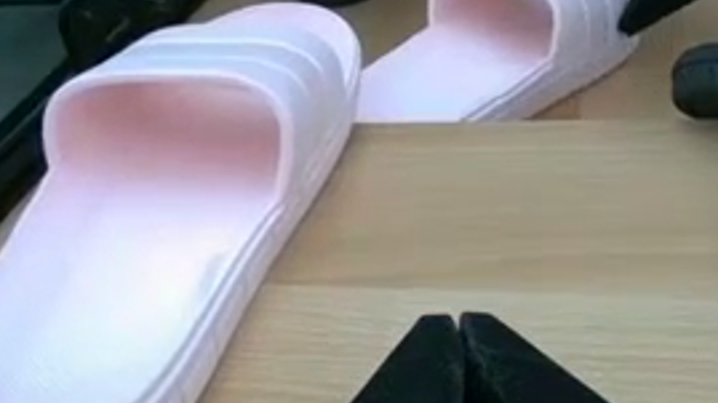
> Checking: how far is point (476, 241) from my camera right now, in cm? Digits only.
32.2
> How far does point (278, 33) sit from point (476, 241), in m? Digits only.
0.116
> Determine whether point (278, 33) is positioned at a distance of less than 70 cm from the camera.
Yep.
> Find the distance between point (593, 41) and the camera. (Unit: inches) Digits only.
18.5
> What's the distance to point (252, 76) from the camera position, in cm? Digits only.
30.6
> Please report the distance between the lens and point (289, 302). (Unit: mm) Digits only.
309
